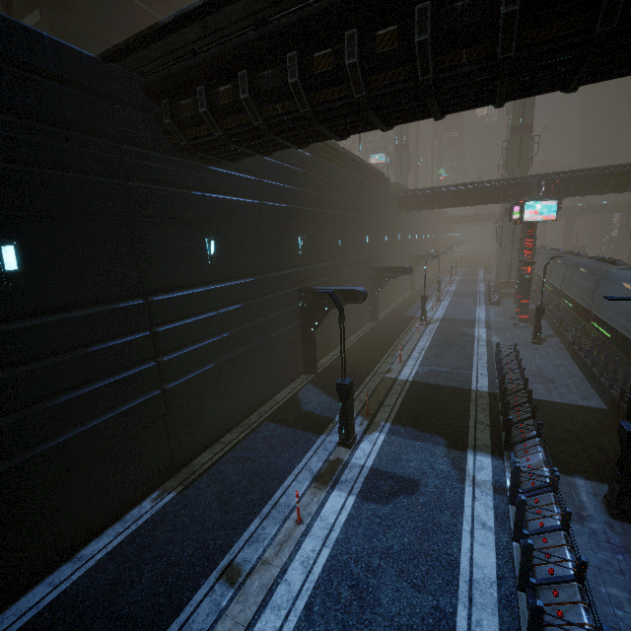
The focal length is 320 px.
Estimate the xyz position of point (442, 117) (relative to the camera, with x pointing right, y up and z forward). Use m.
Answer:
(3.20, 5.00, 7.98)

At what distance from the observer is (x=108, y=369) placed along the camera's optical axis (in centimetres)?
829

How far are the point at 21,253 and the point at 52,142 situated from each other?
257 cm

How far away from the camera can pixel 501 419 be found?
12.5 meters

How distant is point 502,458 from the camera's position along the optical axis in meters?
10.4

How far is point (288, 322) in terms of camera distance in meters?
16.1

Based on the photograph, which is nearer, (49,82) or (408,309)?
(49,82)

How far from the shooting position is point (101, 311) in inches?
316

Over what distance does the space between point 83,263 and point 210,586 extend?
26.4ft

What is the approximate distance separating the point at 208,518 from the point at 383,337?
57.5ft

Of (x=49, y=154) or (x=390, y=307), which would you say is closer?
(x=49, y=154)

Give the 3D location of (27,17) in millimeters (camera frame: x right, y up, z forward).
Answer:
(-15253, 15775, 16688)

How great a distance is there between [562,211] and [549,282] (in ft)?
177

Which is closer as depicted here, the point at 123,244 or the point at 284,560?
the point at 284,560

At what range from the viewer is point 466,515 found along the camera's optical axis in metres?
8.37

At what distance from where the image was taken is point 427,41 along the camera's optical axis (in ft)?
18.4

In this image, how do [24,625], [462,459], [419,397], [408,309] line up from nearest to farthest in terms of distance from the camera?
[24,625] < [462,459] < [419,397] < [408,309]

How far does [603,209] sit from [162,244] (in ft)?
298

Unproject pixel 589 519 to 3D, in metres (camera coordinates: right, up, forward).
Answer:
(6.99, -5.20, 8.06)

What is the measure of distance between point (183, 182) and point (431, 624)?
12641 mm

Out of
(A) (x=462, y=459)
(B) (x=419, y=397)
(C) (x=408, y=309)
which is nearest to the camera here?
(A) (x=462, y=459)

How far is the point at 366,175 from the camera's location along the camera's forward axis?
87.6ft

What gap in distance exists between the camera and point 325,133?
8.41 meters
